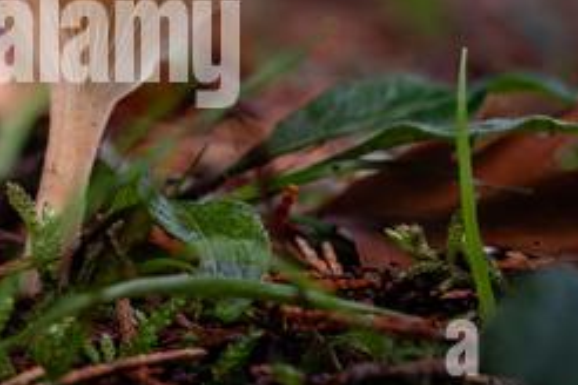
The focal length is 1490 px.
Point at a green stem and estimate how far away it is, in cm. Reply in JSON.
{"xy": [471, 200], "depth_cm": 15.9}
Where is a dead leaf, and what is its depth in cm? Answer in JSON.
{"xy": [440, 186], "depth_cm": 18.3}
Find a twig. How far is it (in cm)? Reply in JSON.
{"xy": [116, 369], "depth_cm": 15.2}
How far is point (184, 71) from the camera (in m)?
0.20
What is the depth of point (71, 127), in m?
0.17
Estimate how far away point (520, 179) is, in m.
0.18
